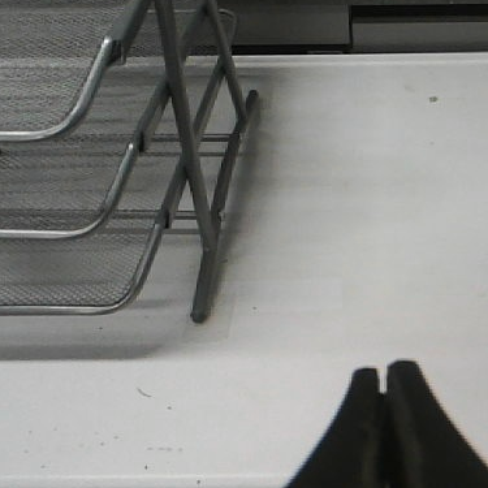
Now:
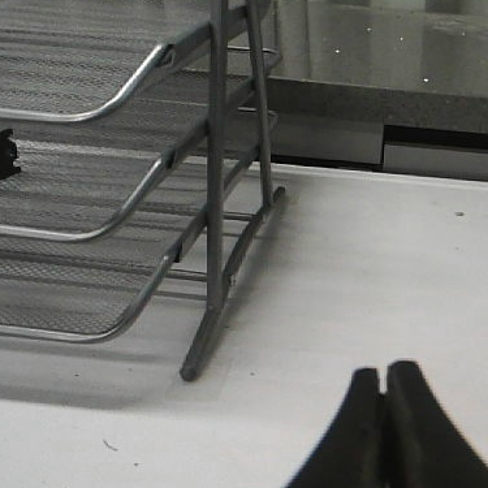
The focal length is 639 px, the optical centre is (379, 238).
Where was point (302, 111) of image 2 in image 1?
[262, 0]
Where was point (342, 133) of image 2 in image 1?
[307, 18]
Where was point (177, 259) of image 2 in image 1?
[168, 224]
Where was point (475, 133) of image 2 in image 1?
[444, 3]
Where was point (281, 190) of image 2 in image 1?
[253, 94]
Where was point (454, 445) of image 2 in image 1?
on the gripper
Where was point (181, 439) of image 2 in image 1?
[203, 379]
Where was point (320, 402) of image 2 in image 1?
[317, 329]
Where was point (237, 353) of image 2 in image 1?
[238, 288]
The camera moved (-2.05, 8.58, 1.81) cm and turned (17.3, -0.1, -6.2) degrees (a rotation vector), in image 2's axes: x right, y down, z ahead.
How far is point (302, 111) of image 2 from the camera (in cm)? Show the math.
In image 1: (262, 0)
Lens distortion: small
Corrected for the turn = (262, 0) rotated by (-17.3, 0.1, 6.2) degrees = (285, 193)
Disparity in y = 193 - 111 = 82 px
Pixels from centre = 193 - 238 = -45 px
Depth = (focal length × move down - pixels from centre × move ahead) / disparity = (639 × 8.58 - (-45) × 1.81) / 82 = (5482.62 - (-81.45)) / 82 = 5564.07 / 82 = 67.9 cm
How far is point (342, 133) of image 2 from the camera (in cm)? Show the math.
In image 1: (307, 18)
Lens distortion: small
Corrected for the turn = (307, 18) rotated by (-17.3, 0.1, 6.2) degrees = (325, 213)
Disparity in y = 213 - 133 = 80 px
Pixels from centre = 213 - 238 = -25 px
Depth = (focal length × move down - pixels from centre × move ahead) / disparity = (639 × 8.58 - (-25) × 1.81) / 80 = (5482.62 - (-45.25)) / 80 = 5527.87 / 80 = 69.1 cm
